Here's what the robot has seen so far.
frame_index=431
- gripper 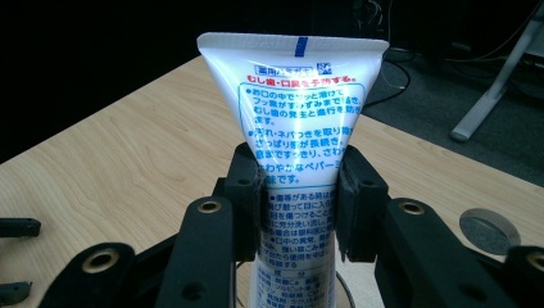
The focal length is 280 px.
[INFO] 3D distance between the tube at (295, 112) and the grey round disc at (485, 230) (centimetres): 30.0
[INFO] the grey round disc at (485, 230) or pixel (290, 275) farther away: grey round disc at (485, 230)
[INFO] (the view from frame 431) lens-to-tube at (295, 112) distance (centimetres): 8.4
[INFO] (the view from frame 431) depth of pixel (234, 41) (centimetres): 8.3
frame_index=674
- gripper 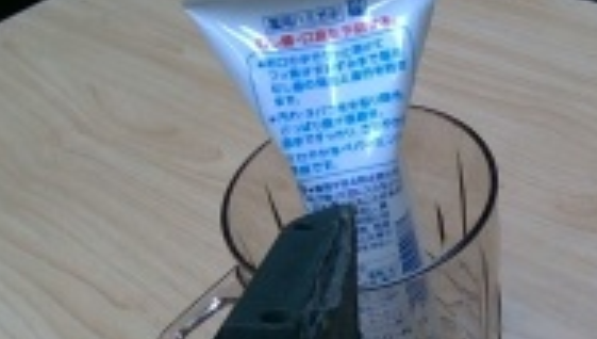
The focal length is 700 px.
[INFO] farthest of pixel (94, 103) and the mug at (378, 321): pixel (94, 103)
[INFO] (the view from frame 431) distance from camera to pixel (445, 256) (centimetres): 5.5
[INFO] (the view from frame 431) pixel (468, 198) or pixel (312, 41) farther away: pixel (468, 198)
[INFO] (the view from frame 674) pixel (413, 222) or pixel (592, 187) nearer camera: pixel (413, 222)
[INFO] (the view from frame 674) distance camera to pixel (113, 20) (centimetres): 56.4
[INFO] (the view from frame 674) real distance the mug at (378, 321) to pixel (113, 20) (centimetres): 43.9
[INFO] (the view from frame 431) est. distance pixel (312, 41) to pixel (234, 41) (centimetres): 2.3
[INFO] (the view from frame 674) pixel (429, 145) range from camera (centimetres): 22.0
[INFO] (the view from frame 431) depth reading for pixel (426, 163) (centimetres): 33.1
